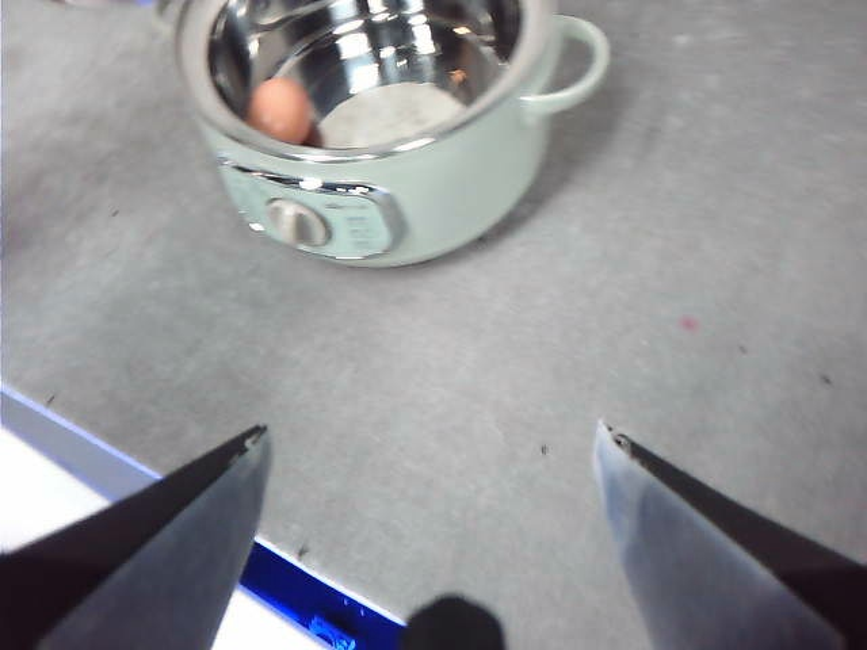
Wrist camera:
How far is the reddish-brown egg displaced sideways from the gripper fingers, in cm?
Left: 11.0 centimeters

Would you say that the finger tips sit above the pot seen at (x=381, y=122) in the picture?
No

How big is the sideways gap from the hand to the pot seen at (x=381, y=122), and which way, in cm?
Left: 4.8 centimeters

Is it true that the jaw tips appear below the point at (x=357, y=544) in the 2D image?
No

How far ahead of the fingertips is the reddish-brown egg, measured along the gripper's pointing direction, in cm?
About 32.5 centimeters

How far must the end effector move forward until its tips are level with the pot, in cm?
About 38.0 centimeters

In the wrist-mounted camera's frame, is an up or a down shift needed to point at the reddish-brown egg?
Up

